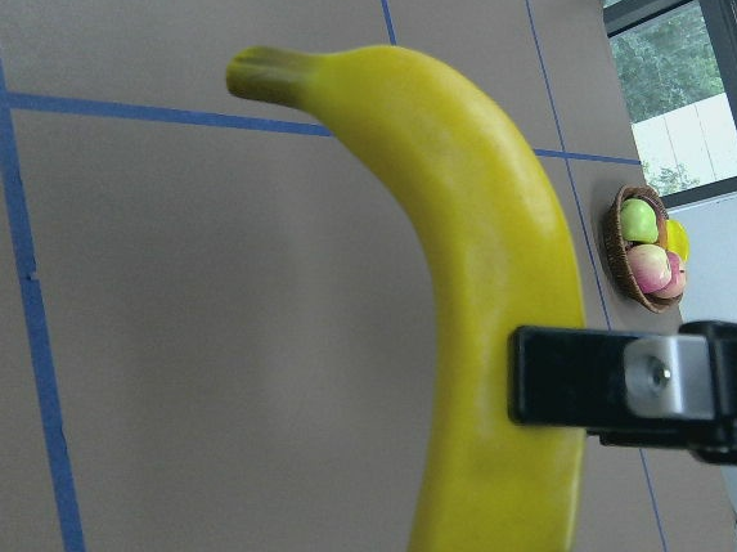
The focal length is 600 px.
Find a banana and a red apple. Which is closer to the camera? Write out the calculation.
Banana: at (446, 152), depth ~ 15.6 cm
Red apple: at (650, 268), depth ~ 96.7 cm
Compare the depths: 15.6 < 96.7
Answer: banana
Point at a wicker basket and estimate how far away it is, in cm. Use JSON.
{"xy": [615, 243], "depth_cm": 98.0}
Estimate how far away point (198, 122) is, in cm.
43.5
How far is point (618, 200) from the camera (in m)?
1.002
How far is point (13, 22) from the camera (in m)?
0.351
